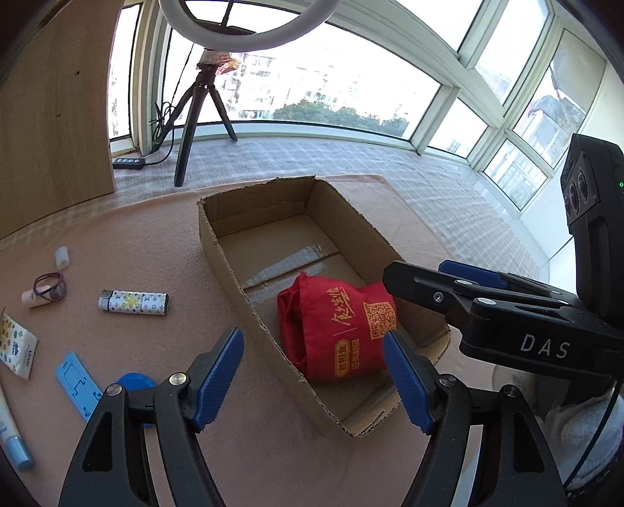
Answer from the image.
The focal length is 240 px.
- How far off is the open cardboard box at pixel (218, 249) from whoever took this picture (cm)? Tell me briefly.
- Somewhere near 19.2 cm.
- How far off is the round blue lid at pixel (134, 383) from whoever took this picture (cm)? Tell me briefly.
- Somewhere near 14.5 cm.
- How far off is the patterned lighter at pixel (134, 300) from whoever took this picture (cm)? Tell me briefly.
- Somewhere near 19.0 cm.
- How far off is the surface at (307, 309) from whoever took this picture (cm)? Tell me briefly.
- Somewhere near 20.8 cm.
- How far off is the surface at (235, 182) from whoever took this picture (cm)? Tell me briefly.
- Somewhere near 35.8 cm.
